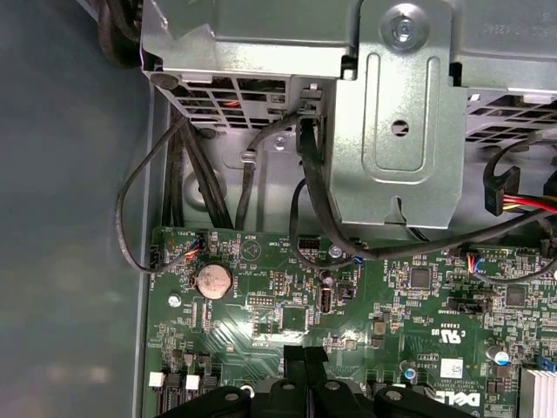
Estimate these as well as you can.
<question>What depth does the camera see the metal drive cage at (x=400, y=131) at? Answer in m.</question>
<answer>0.125</answer>
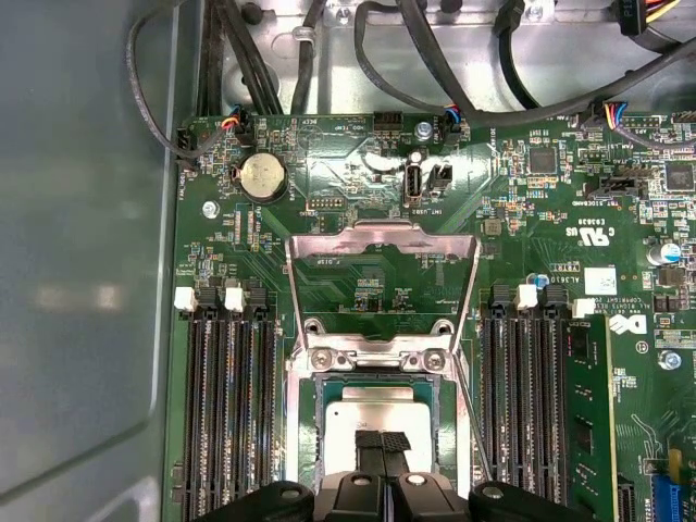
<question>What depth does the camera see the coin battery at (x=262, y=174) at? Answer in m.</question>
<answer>0.187</answer>
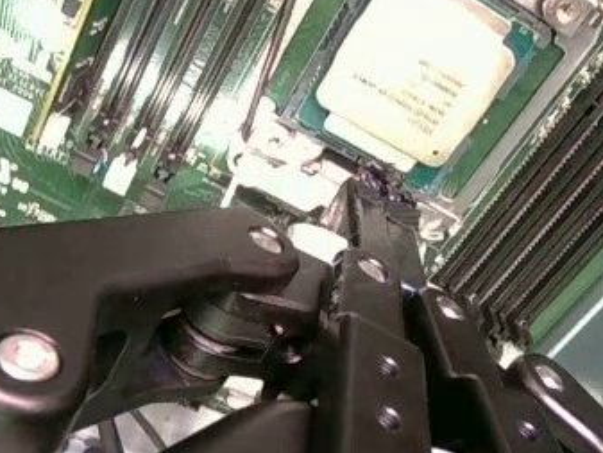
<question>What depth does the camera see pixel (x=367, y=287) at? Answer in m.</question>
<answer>0.118</answer>
